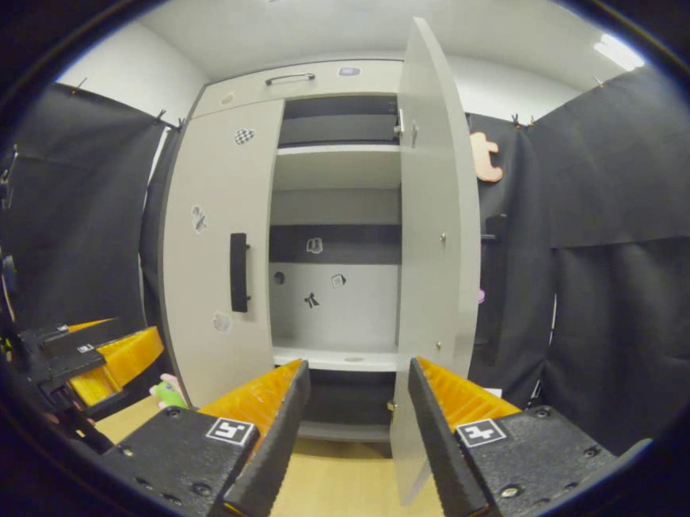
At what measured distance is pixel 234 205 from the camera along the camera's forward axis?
1.433 feet

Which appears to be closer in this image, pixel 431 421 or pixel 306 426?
pixel 431 421

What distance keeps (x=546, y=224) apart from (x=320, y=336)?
1.084m

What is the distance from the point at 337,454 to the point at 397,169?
793 millimetres

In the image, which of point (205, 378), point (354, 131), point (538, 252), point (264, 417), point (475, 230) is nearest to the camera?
point (264, 417)

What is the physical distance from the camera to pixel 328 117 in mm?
535

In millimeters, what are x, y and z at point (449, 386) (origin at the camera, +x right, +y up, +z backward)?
(51, -71, -102)

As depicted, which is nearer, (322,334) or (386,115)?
(386,115)

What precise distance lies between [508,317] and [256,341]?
97.4 cm

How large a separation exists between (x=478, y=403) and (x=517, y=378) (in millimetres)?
1213

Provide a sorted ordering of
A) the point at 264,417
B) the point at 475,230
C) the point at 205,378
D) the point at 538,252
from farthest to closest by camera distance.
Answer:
the point at 538,252, the point at 205,378, the point at 475,230, the point at 264,417

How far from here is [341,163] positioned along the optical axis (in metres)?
0.507

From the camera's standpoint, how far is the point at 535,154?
0.898 m

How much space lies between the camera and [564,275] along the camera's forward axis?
31.38 inches

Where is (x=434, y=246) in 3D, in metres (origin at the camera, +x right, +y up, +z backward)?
(0.085, 0.013, -0.231)

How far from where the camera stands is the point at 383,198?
27.32 inches

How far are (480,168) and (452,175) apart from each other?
0.999 m

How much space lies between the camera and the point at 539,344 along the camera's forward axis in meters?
0.850

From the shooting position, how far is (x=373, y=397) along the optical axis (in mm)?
600

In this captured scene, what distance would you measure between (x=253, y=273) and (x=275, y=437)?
0.395 metres

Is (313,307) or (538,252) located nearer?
(313,307)

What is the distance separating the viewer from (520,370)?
858 mm

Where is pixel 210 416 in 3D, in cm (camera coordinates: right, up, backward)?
(-5.0, -6.4, -6.6)
